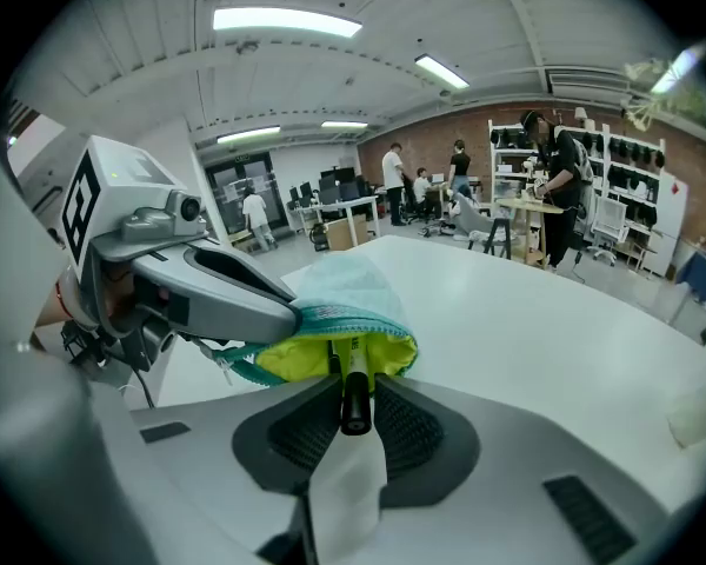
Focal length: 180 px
Which object has the greater depth, the spot at (331, 123) or the spot at (220, 246)?
the spot at (331, 123)
So which is further, the spot at (471, 236) or the spot at (497, 234)?
the spot at (471, 236)
What is the true 3D distance from the spot at (471, 236) to the spot at (215, 187)?
5.85m
Which would the camera see as farther away: the spot at (487, 245) or the spot at (215, 187)?
the spot at (215, 187)
What's the range from the camera to the spot at (453, 210)?
2.33m
